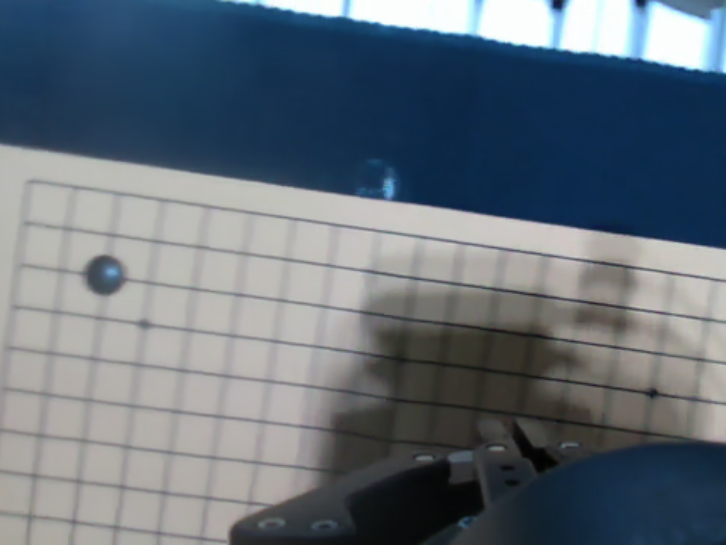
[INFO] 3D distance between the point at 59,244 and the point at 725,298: 36.5 cm
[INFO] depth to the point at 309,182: 37.5 cm
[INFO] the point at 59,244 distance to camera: 37.8 cm
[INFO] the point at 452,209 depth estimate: 37.4 cm
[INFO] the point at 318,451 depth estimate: 38.0 cm
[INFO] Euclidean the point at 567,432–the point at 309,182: 19.9 cm
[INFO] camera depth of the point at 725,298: 37.2 cm
